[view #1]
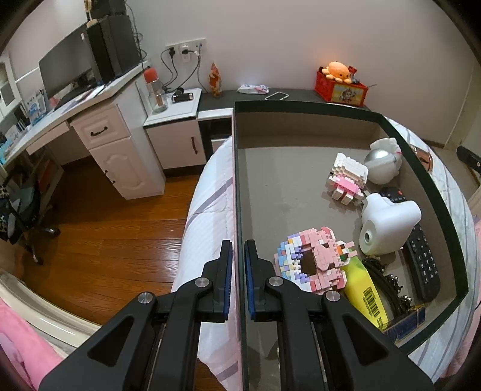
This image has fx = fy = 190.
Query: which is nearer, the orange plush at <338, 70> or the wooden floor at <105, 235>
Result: The orange plush
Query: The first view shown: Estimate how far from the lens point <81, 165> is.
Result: 140.5 cm
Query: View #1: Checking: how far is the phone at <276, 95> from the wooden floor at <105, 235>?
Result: 137.5 cm
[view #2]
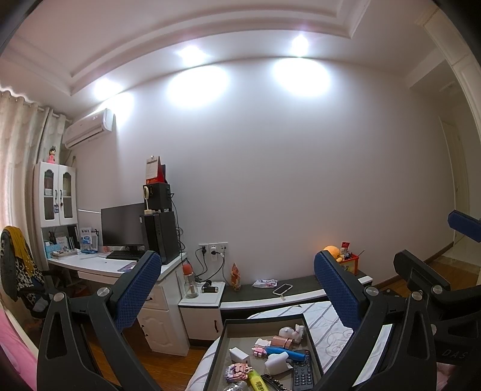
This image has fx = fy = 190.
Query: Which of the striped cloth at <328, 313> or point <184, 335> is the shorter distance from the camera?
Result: The striped cloth at <328, 313>
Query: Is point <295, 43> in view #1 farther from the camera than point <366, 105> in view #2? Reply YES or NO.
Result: NO
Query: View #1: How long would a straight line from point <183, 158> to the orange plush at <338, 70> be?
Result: 109.3 cm
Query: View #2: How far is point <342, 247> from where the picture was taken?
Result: 135.7 cm
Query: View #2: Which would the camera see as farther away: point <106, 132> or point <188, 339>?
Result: Point <106, 132>
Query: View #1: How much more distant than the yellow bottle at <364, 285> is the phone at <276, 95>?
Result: 87.1 cm
